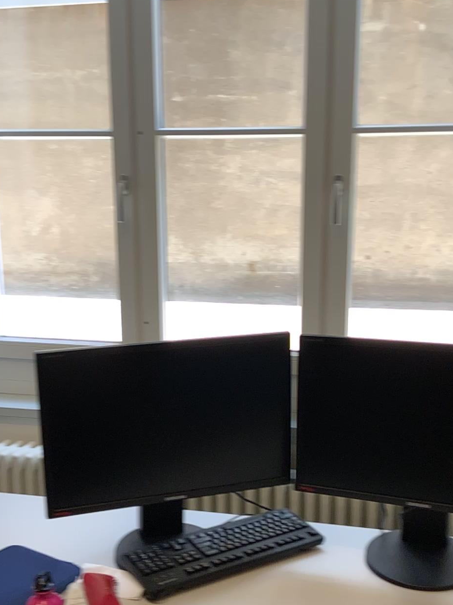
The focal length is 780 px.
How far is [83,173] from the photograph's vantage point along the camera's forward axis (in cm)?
493

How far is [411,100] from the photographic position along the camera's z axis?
4.13m

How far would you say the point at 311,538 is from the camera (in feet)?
6.01

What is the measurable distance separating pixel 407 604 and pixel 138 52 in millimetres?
1791

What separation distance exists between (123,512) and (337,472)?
64 centimetres

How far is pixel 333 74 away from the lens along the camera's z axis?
7.76ft

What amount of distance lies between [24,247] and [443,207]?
8.15 feet

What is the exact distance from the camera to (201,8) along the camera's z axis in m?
4.33

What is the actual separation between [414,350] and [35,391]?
2.67 ft

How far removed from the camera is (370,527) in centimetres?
225

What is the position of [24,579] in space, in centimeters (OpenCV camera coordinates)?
(-43, 58, 162)

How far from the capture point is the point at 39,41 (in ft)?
14.9

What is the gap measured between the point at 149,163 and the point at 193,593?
142cm

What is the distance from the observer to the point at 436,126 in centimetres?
222

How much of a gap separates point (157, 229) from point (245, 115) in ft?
6.33

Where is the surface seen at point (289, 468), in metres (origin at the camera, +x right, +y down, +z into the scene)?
(0.14, 0.38, 1.76)

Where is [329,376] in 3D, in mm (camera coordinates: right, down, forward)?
(228, 163, 1712)

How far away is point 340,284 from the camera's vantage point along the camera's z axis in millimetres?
2525
